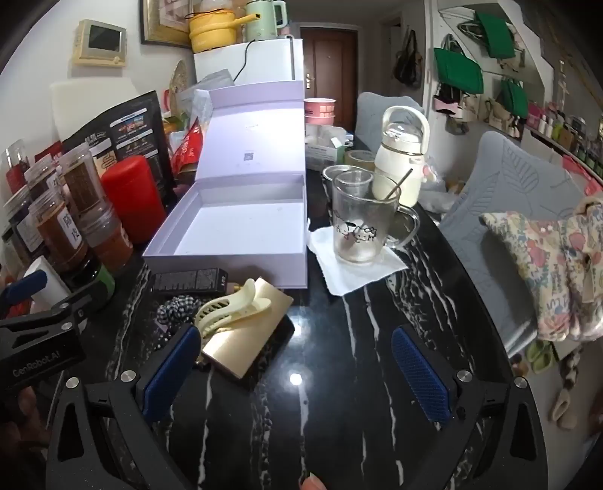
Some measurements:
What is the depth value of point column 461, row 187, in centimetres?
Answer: 151 centimetres.
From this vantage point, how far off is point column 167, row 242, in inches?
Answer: 13 inches.
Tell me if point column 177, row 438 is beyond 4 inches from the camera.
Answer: Yes.
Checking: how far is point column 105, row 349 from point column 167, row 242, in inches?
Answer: 8 inches.
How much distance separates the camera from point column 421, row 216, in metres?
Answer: 0.40 metres.
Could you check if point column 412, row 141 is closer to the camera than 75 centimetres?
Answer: Yes.
